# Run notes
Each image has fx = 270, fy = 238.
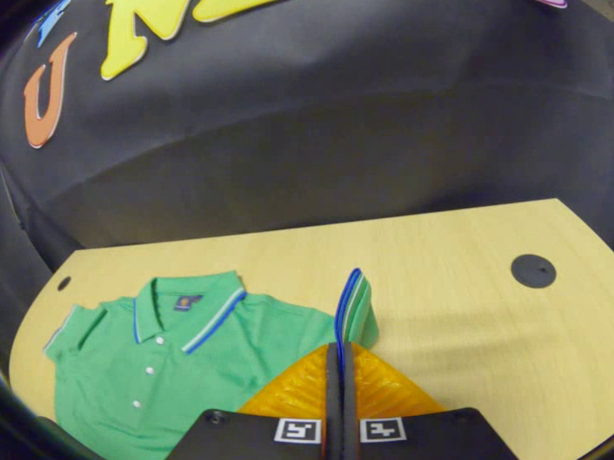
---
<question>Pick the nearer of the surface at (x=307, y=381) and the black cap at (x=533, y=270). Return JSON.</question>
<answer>{"result": "surface at (x=307, y=381)"}</answer>
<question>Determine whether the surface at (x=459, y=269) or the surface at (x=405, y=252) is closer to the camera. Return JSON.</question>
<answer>{"result": "surface at (x=459, y=269)"}</answer>
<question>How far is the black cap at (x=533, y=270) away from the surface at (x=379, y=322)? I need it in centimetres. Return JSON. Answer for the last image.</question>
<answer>{"result_cm": 17.6}</answer>
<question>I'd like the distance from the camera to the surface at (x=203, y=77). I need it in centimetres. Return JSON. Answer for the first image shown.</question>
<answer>{"result_cm": 25.4}</answer>
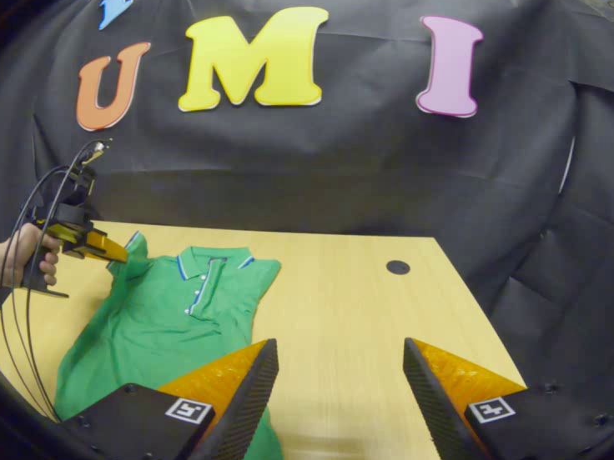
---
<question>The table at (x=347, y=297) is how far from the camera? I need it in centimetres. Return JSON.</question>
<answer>{"result_cm": 46.9}</answer>
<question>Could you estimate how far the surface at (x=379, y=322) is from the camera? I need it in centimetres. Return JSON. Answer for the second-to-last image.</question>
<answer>{"result_cm": 21.5}</answer>
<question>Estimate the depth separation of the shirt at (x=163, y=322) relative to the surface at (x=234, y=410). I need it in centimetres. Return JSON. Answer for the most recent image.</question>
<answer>{"result_cm": 31.3}</answer>
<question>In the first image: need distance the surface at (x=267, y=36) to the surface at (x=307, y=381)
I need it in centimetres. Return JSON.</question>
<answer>{"result_cm": 33.6}</answer>
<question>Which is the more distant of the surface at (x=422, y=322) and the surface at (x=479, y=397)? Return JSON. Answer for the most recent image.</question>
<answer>{"result": "surface at (x=422, y=322)"}</answer>
